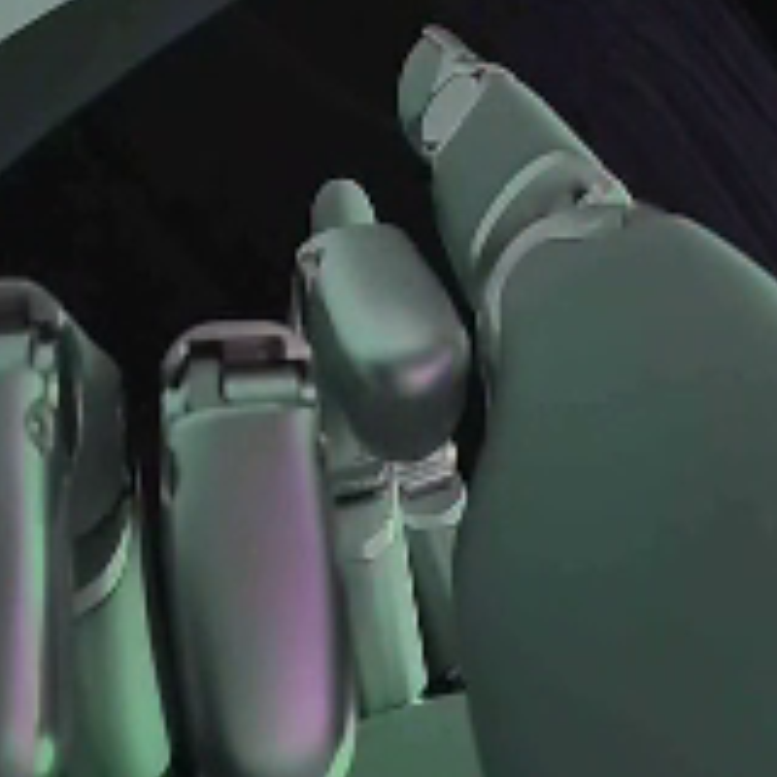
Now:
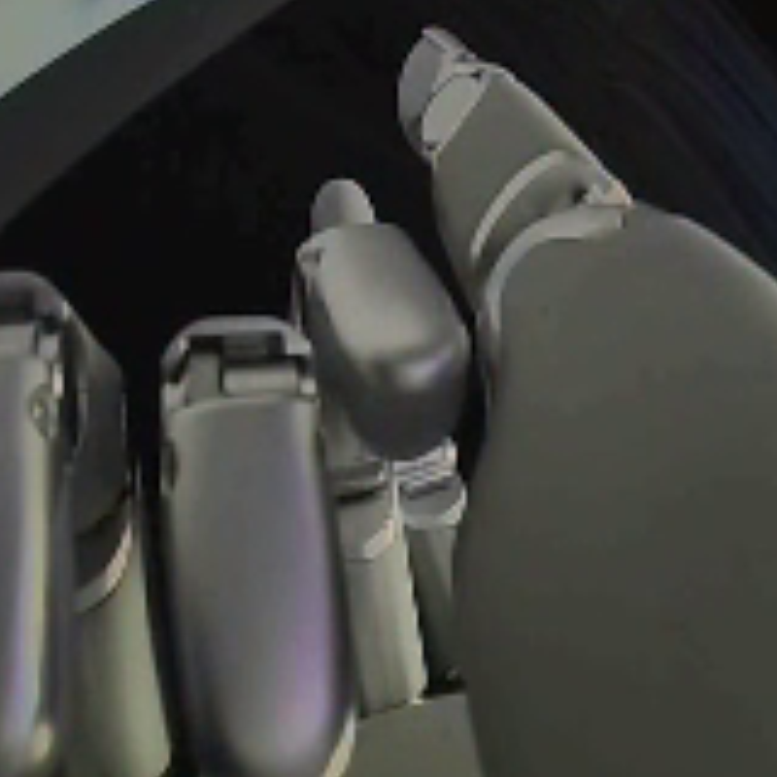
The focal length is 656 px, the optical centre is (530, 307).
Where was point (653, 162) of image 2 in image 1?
[653, 152]
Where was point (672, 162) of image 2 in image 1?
[672, 153]
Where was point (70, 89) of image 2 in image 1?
[70, 39]
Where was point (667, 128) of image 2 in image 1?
[666, 117]
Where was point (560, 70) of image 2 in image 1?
[560, 53]
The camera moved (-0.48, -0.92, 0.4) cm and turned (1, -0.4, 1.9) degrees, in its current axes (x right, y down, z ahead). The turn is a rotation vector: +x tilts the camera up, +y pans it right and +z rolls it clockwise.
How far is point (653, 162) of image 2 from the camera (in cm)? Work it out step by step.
In image 1: (653, 152)
Lens distortion: too large to triangulate
Estimated depth ~ 156.4 cm
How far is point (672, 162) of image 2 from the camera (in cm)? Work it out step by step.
In image 1: (672, 153)
Lens distortion: too large to triangulate
Estimated depth ~ 164.1 cm
